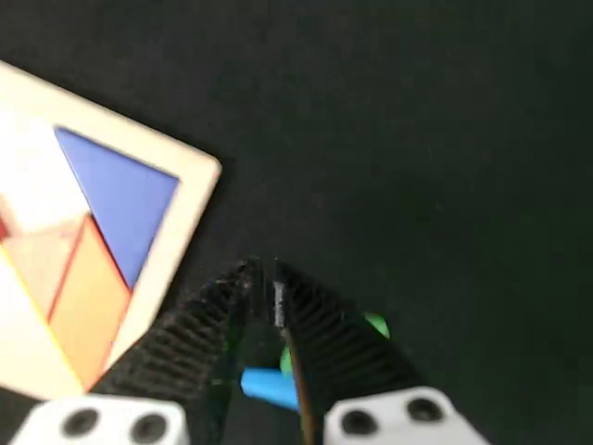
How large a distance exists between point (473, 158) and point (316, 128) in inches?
2.60

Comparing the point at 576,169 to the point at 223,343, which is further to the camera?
the point at 576,169

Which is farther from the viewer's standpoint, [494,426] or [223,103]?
[494,426]

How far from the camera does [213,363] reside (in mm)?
89

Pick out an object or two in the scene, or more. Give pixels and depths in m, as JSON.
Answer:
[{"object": "blue triangle", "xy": [121, 198], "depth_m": 0.163}]

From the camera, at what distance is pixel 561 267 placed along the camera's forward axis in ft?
0.62

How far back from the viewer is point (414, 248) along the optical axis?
18.0 cm

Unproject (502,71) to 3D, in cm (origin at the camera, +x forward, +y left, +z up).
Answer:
(16.5, -8.3, 5.6)

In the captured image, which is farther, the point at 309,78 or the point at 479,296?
the point at 479,296

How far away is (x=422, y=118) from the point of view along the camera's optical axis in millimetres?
167

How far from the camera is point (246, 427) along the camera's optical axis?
0.641 feet

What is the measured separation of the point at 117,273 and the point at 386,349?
11.9cm

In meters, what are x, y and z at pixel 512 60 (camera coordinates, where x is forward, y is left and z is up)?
(0.165, -0.087, 0.061)

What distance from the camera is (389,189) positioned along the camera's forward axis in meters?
0.17

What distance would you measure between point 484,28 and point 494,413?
0.17 m

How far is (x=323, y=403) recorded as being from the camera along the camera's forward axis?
80 mm

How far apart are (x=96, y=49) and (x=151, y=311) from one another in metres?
0.10

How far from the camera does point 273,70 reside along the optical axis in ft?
0.52
